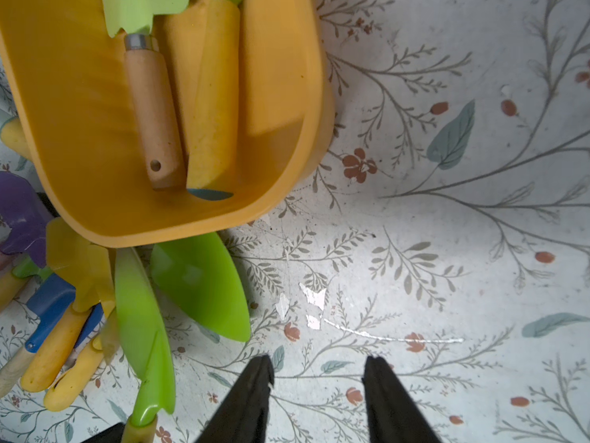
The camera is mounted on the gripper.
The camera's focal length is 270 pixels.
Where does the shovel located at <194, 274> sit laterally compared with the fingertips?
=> left 9.5 cm
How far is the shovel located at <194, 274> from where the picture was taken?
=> 20.2 cm
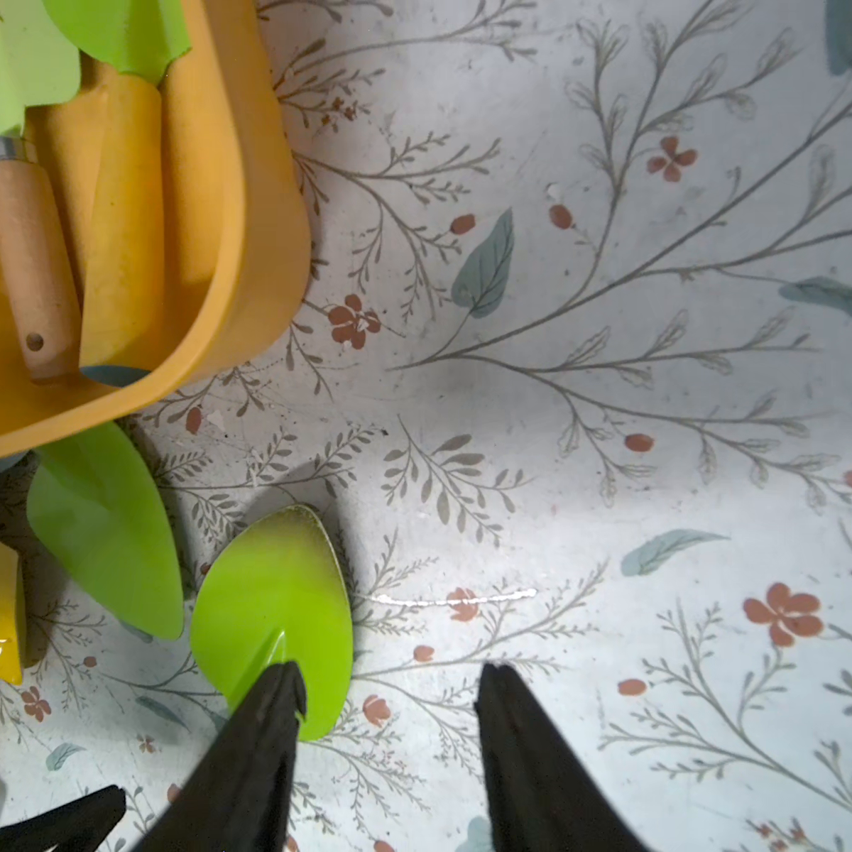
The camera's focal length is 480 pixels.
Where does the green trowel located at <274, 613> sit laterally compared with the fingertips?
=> left 4.7 cm
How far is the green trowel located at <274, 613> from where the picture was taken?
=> 18.5 cm
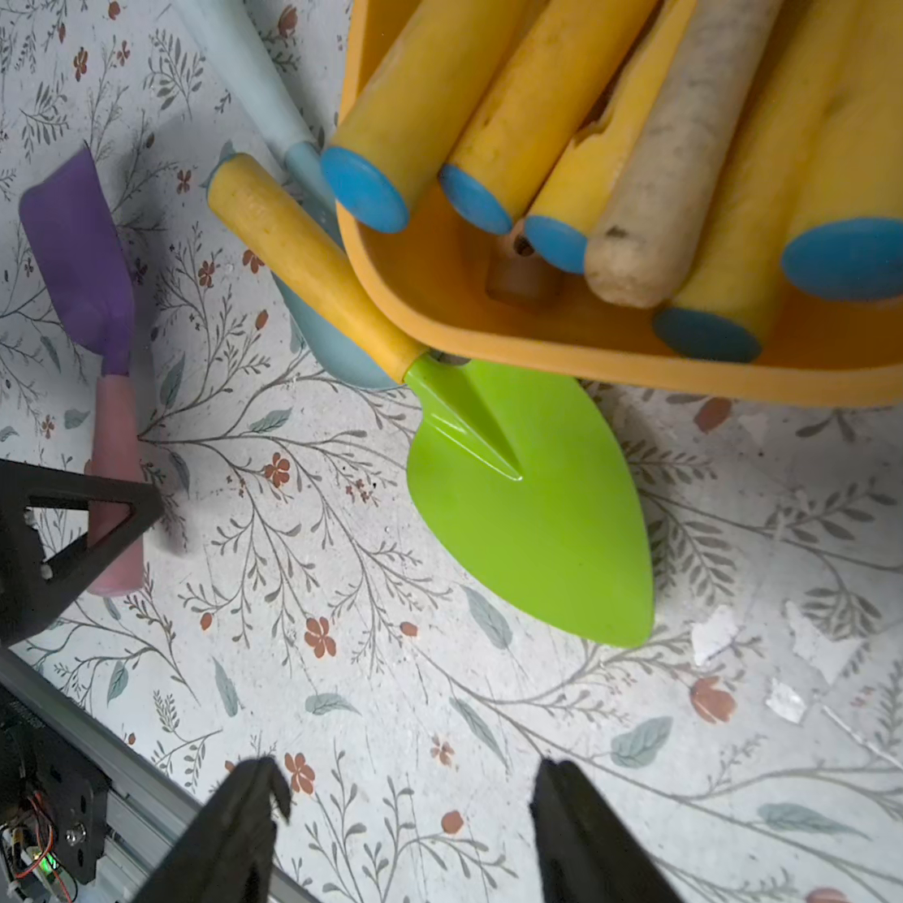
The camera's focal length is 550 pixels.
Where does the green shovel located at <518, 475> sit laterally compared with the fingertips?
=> right 3.7 cm
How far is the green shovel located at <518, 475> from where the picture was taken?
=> 19.5 cm
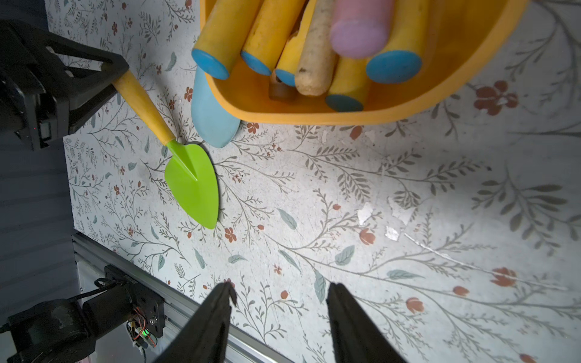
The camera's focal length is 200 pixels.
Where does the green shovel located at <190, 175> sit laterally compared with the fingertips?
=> left 12.0 cm
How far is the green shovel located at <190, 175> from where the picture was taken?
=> 26.6 cm
